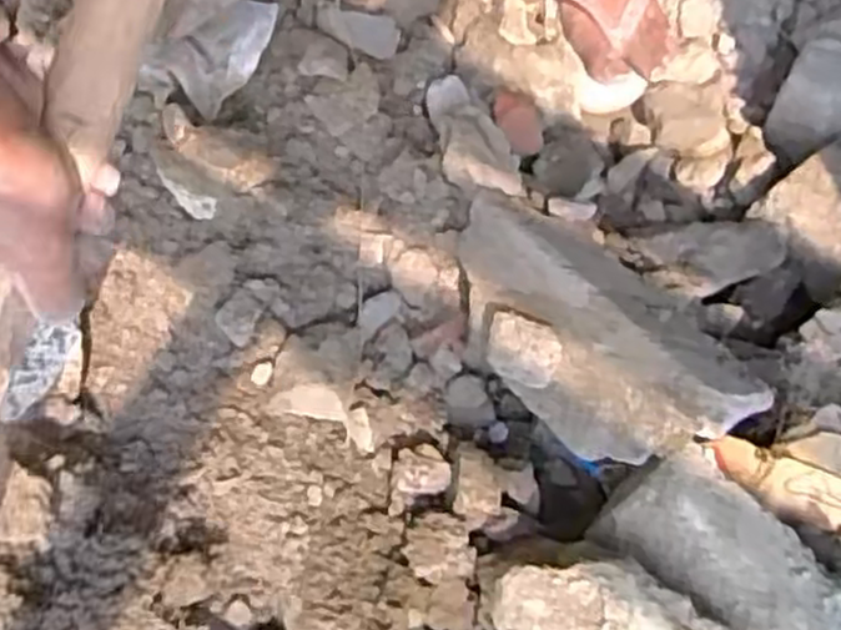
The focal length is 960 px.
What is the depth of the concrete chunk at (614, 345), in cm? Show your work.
Edge pixels: (473, 198), (734, 429)
Actual span ≈ 23.6 cm
Span in pixels = √((734 − 473)² + (429 − 198)²) = 349 px
Depth = focal length × actual span / span in pixels = 960 × 23.6 / 349 = 64.9 cm
